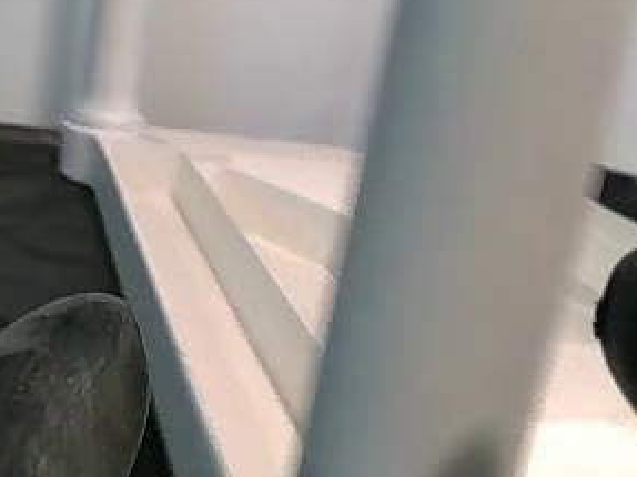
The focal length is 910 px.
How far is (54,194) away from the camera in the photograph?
518mm

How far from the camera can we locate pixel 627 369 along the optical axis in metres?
0.099

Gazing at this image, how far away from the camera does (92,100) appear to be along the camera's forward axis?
0.593 meters

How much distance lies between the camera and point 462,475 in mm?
120

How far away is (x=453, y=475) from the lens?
120 mm

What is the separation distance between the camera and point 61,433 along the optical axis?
2.88 inches

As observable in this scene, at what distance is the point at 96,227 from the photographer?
0.476 meters

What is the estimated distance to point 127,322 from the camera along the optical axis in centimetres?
9.8

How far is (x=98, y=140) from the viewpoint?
55.6cm
